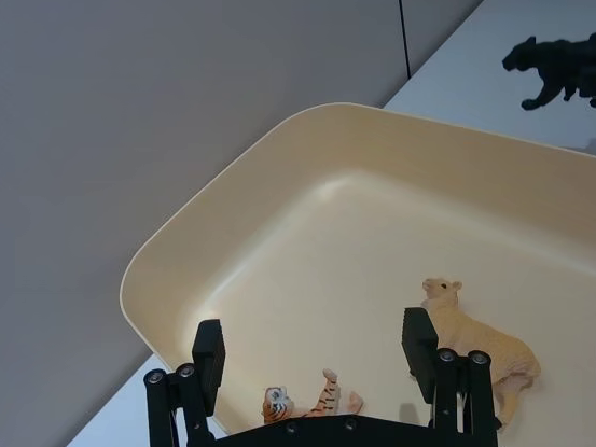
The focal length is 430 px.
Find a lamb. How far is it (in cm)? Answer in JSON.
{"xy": [484, 341], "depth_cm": 24.6}
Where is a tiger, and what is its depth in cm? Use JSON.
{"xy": [327, 401], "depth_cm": 27.6}
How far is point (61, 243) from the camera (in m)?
0.266
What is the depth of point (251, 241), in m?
0.375
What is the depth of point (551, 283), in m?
0.291
